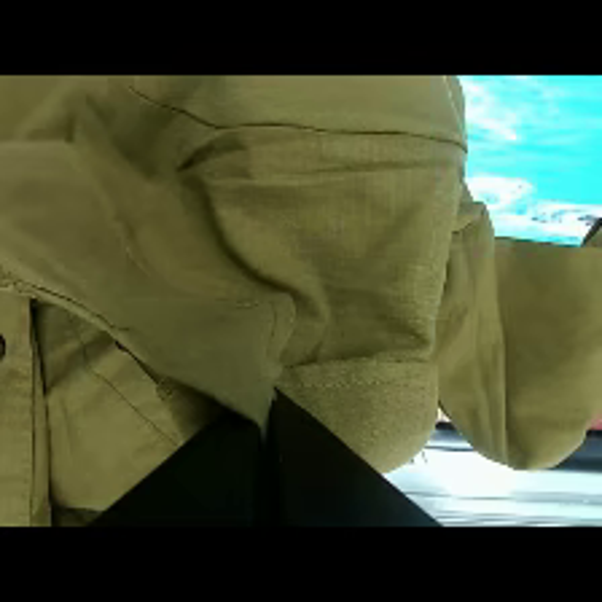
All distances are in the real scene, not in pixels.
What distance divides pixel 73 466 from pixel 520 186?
0.303 m

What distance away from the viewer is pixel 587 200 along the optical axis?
0.318 m

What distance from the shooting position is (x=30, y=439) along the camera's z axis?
0.357 meters

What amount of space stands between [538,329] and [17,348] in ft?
0.942

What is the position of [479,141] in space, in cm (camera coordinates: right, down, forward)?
(11.1, -9.8, 31.3)

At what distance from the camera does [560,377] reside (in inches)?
12.98

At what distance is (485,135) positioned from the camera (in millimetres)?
312

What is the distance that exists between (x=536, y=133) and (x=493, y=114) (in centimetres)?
2.4

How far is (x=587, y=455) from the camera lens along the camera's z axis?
36.0 centimetres

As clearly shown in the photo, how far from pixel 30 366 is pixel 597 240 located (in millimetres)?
315

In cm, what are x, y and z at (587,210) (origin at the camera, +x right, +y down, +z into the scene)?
(16.9, -6.4, 32.0)

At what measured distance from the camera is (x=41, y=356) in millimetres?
362

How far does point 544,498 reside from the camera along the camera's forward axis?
370mm

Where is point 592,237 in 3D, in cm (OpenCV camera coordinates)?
(17.3, -5.0, 32.3)

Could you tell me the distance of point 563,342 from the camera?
0.327 metres

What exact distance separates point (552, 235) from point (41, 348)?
0.954 feet

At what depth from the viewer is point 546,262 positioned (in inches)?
12.79
